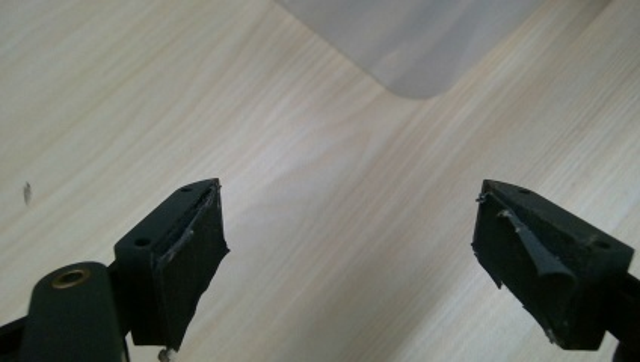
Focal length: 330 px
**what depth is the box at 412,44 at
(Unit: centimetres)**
I'd say 22.1 centimetres.

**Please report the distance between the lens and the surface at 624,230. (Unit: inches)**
I'd estimate 6.6 inches.

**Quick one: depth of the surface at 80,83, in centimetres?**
It's roughly 24.9 centimetres from the lens.

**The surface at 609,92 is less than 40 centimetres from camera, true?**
yes

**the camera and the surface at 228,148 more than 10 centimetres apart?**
yes

